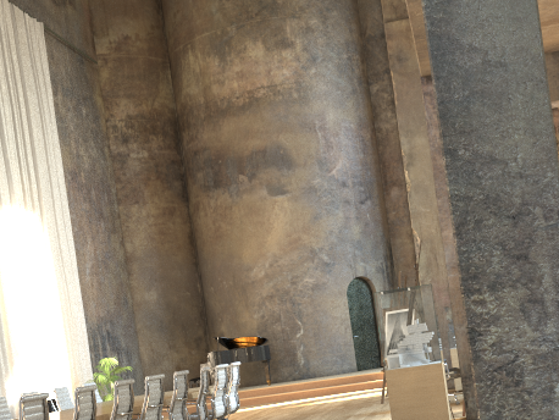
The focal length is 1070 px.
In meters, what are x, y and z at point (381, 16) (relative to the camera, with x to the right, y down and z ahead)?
(2.55, -4.76, 28.19)

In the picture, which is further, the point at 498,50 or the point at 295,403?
the point at 295,403

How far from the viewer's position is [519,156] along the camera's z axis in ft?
14.5

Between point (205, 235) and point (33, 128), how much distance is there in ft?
21.4

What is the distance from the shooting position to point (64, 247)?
2236cm

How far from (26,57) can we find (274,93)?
646 centimetres

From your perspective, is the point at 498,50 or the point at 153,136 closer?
the point at 498,50

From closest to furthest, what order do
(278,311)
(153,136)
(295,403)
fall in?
(295,403), (278,311), (153,136)

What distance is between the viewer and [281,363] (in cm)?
2575

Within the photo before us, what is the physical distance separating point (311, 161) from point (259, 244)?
2.34 metres

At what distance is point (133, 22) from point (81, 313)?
8.87m

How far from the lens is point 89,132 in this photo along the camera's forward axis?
85.1 ft

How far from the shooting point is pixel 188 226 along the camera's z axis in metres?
28.2

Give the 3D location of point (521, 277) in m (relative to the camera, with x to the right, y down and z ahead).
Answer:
(0.98, 0.28, 4.36)

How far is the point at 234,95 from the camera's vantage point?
26.7 meters

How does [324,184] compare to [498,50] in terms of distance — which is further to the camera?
[324,184]

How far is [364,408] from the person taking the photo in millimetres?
16721

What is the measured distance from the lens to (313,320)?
1014 inches

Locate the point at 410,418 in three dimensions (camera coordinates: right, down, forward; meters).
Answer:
(1.37, 2.15, 11.01)

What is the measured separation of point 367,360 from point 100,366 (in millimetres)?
6693

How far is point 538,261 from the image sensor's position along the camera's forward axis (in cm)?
435

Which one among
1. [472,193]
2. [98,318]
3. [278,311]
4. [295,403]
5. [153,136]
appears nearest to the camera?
[472,193]

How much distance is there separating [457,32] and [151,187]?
76.8 ft
